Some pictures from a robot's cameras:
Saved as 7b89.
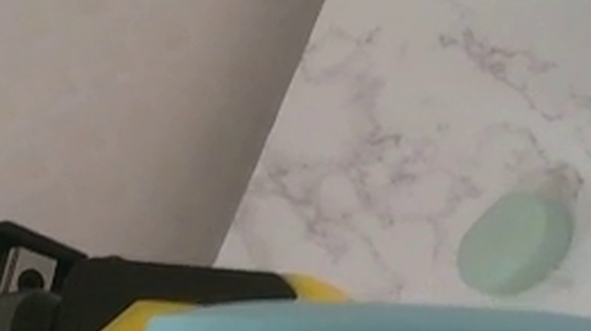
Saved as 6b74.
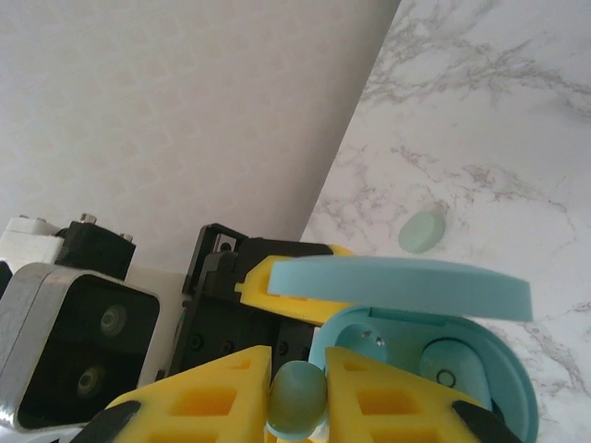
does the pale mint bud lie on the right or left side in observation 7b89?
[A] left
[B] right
[B] right
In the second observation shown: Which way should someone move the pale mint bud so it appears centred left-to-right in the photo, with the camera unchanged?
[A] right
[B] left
[B] left
